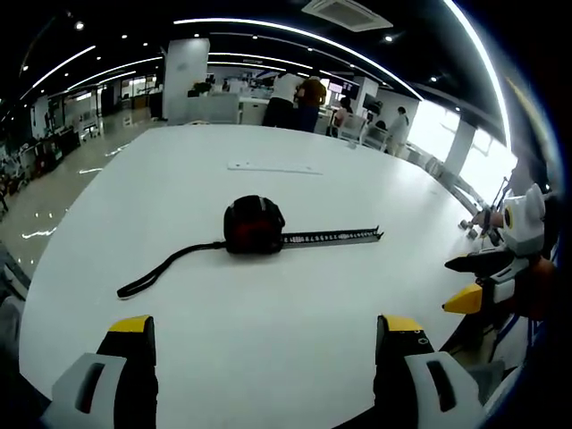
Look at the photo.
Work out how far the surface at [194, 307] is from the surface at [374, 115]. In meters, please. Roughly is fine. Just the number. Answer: 5.0
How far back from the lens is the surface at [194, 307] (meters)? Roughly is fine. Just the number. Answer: 0.2
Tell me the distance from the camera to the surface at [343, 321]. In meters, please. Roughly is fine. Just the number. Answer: 0.2
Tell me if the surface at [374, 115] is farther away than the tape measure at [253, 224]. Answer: Yep.
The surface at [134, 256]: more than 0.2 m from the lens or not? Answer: Yep.
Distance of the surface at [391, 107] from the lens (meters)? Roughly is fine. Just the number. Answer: 4.6
